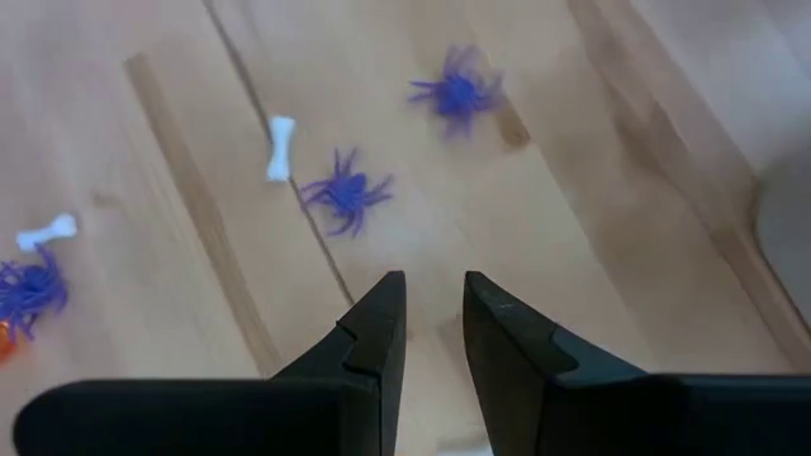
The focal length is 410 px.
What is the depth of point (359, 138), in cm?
15.5
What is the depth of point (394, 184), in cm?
15.3
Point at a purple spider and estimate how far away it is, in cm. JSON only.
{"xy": [342, 194], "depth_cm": 15.4}
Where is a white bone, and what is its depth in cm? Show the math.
Location: (283, 124)
Edge pixels: (280, 180), (282, 117)
Apparent span = √((282 - 280)² + (180 - 117)²) = 63 px
Real span ≈ 2.4 cm
Depth = focal length × real span / apparent span = 410 × 2.4 / 63 = 15.6 cm
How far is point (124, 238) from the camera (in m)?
0.167
